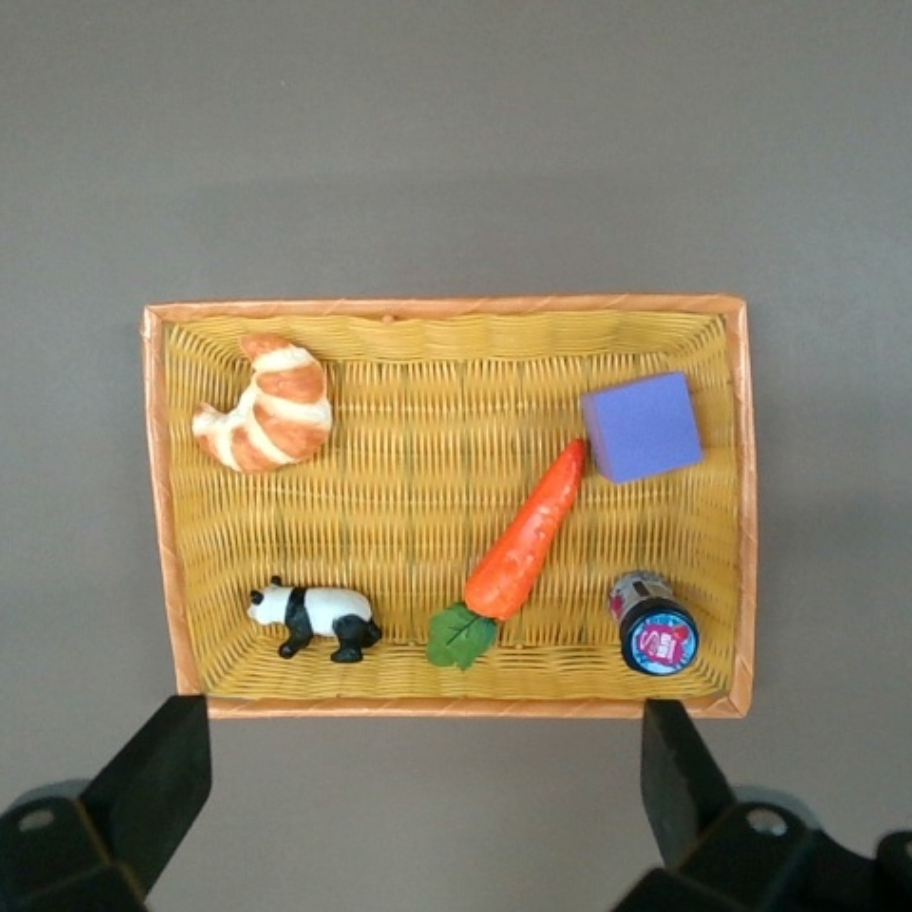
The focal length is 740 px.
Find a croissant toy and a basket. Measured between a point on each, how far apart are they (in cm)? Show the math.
Croissant toy: at (278, 426), depth: about 49.7 cm
Basket: at (455, 394), depth: about 54.0 cm
Difference in the image plane: about 12.1 cm
Depth difference = 54.0 - 49.7 = 4.3 cm
Straight-line distance = sqrt(difference in the image plane^2 + depth difference^2) = sqrt(12.1^2 + 4.3^2) = 12.8 cm
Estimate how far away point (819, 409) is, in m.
0.538
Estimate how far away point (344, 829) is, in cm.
58.4
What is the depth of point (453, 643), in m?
0.516
